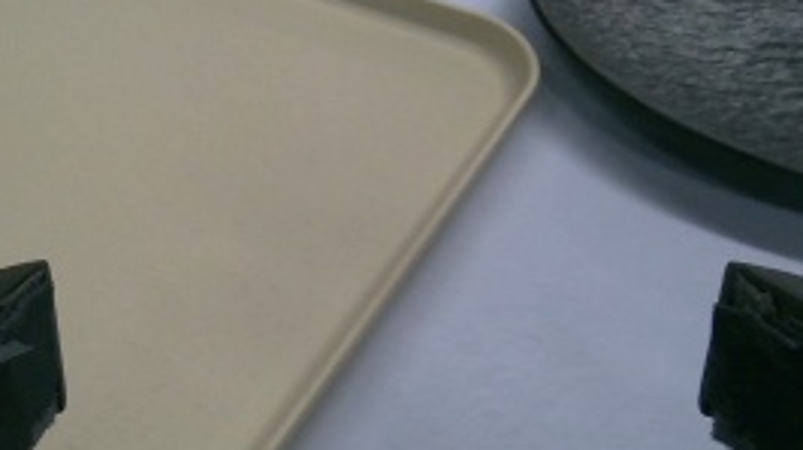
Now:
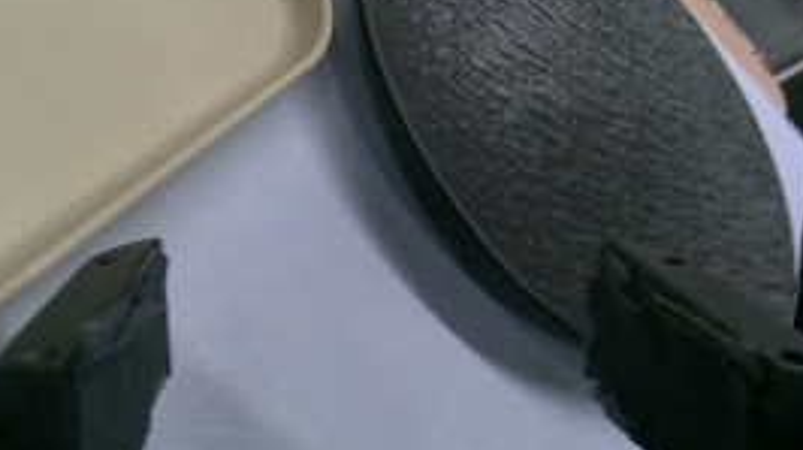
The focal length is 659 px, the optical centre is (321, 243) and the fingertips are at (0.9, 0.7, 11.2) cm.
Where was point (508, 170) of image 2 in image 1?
[757, 99]
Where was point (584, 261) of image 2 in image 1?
out of view
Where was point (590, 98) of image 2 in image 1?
out of view
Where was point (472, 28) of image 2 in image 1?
[664, 9]
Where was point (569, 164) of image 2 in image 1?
out of view
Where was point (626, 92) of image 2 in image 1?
out of view
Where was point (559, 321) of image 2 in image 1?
out of view
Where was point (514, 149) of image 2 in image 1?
[756, 82]
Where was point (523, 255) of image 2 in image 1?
out of view
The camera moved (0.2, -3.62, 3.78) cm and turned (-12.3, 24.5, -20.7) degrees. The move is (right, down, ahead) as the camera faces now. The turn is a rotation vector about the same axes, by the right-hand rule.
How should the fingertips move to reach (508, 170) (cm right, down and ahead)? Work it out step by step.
In image 1: (757, 99)
Lens distortion: small
With the camera's turn undone = (757, 99) rotated by (12.3, -24.5, 20.7) degrees = (481, 82)
Parallax in y = 82 - 170 = -88 px
Pixels from centre = 82 - 243 = -161 px
Depth = (focal length * move down - pixels from centre * move ahead) / parallax = (659 * (-3.62) - (-161) * 3.78) / (-88) = (-2385.58 - (-608.58)) / (-88) = -1777 / (-88) = 20.2 cm
Right of the camera = (x - centre x) * depth / focal length = (508 - 321) * 20.2 / 659 = 5.7 cm
Down from the camera = (y - centre y) * depth / focal length = (170 - 243) * 20.2 / 659 = -2.2 cm
From the fingertips = (right, down, depth) - fingertips = (5.7, -2.2, 20.2) - (0.9, 0.7, 11.2) = (4.8, -2.9, 9.0) cm
If I closed now, would that point be between the fingertips? no
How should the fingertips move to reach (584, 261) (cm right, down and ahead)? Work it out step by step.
In image 1: out of view, so can't triangulate
Estimated depth ~ 20.5 cm
Right of the camera = (x - centre x) * depth / focal length = (584 - 321) * 20.5 / 659 = 8.2 cm
Down from the camera = (y - centre y) * depth / focal length = (261 - 243) * 20.5 / 659 = 0.6 cm
From the fingertips = (right, down, depth) - fingertips = (8.2, 0.6, 20.5) - (0.9, 0.7, 11.2) = (7.3, -0.1, 9.3) cm
If I closed now, would that point be between the fingertips? no
